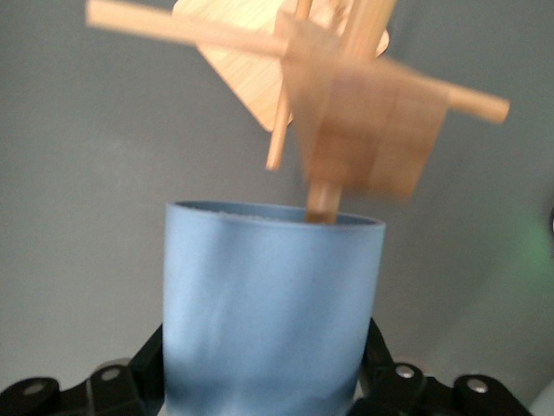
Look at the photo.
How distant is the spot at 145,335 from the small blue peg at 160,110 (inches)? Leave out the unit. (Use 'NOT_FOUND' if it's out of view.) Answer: NOT_FOUND
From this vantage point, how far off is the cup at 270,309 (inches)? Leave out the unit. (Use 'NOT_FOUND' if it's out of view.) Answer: 3.8
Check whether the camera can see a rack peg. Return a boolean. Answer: True
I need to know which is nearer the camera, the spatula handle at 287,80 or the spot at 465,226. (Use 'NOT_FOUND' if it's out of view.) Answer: NOT_FOUND
